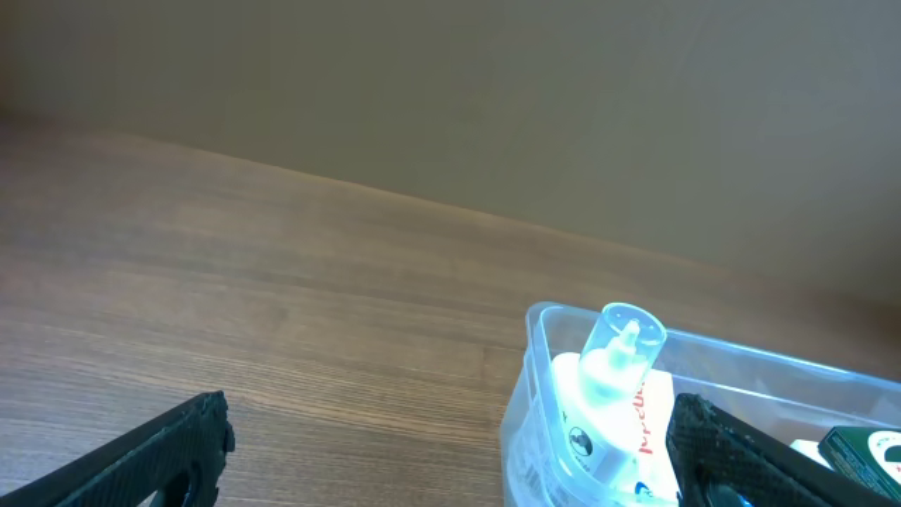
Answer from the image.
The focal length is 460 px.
Give the horizontal offset in the image from the fingertips to the container near (796, 396). Answer: My estimate is 0.234 m to the right.
Q: fingertip offset to the green Zam-Buk box near (862, 449) in gripper frame? Answer: That's 0.253 m to the right, 0.158 m down and 0.127 m forward.
